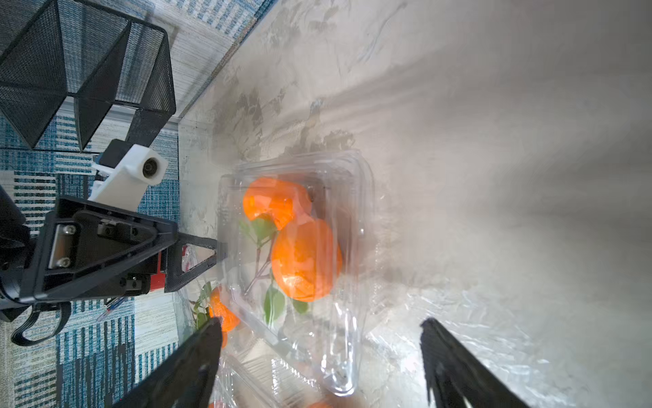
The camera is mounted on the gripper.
The orange near 306,267 is approximately 6 cm in width.
The camera sees the orange near 306,267 at a depth of 18 cm.
